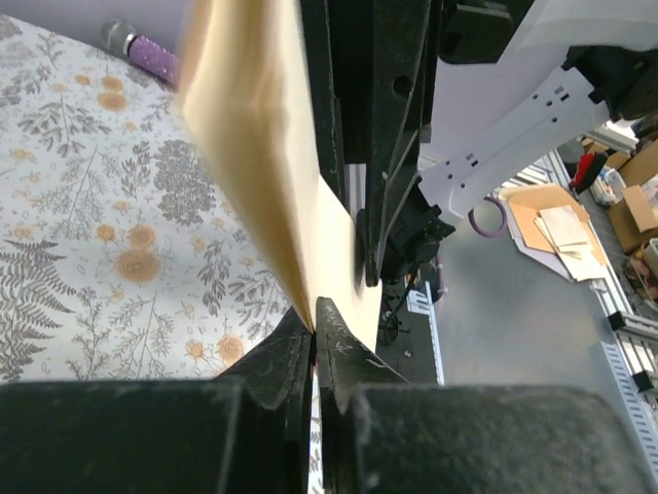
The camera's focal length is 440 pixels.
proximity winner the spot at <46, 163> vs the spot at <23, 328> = spot at <23, 328>
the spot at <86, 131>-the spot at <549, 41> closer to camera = spot at <549, 41>
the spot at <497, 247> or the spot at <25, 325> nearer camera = spot at <25, 325>
